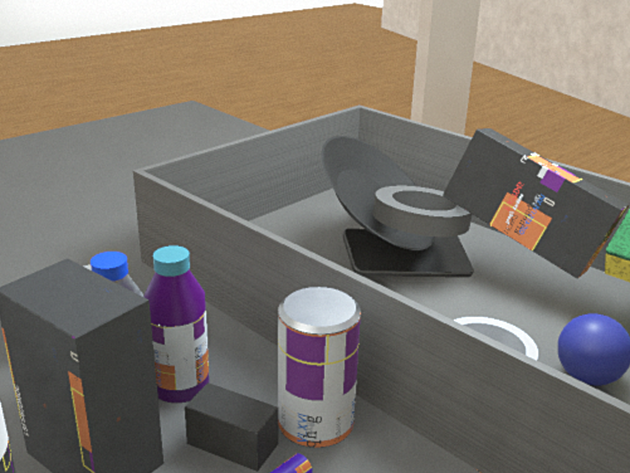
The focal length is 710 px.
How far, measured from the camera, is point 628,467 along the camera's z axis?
478 mm

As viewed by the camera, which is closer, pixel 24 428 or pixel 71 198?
pixel 24 428

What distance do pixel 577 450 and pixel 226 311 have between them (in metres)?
0.395

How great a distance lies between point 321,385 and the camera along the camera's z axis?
0.562 metres

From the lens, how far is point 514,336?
70.7 cm

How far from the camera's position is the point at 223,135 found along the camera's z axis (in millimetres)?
1302

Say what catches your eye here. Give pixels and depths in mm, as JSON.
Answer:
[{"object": "box", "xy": [83, 378], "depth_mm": 478}, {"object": "phone", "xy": [405, 262], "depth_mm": 836}]

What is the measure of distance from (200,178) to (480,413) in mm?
477

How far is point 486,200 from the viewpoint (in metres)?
0.794

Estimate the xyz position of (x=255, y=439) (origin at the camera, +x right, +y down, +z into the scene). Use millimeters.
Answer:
(-46, 158, 556)

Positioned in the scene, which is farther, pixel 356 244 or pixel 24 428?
pixel 356 244

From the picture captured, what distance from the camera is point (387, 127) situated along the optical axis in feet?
3.419

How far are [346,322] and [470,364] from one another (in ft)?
0.332

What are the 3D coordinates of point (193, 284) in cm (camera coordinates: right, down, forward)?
(-10.5, 4.2, 61.1)

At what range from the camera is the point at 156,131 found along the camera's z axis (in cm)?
131.2

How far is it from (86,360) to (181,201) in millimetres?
315

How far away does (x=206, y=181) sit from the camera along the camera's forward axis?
0.896m
